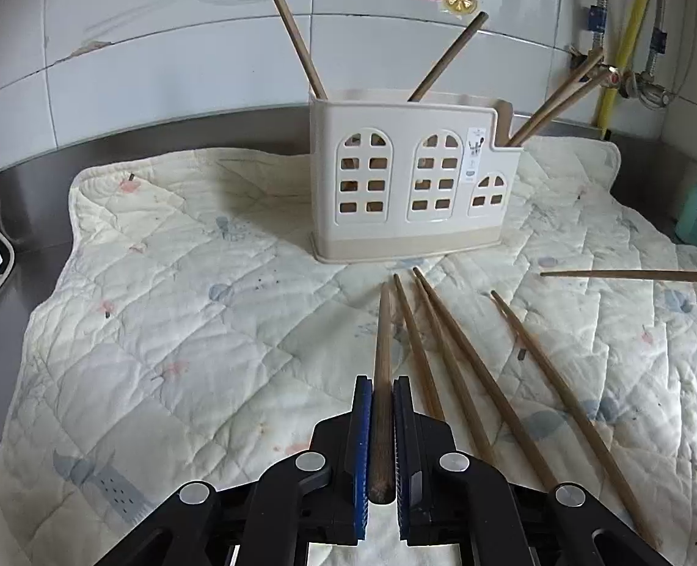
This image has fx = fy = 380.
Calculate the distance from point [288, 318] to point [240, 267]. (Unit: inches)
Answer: The distance is about 3.3 inches.
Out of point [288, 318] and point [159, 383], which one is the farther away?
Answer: Point [288, 318] is further.
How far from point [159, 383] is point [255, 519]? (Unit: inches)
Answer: I get 7.7 inches.
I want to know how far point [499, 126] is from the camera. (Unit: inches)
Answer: Somewhere near 13.1 inches.
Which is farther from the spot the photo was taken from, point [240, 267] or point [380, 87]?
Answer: That's point [380, 87].
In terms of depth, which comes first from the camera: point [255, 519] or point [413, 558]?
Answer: Point [255, 519] is the nearer one.
